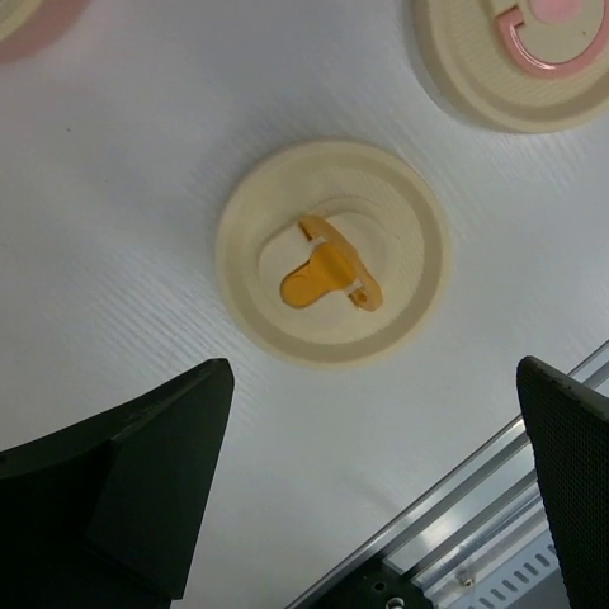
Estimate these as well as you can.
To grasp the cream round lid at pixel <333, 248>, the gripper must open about 4.4 inches.
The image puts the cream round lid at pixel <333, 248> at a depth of 9.2 inches.
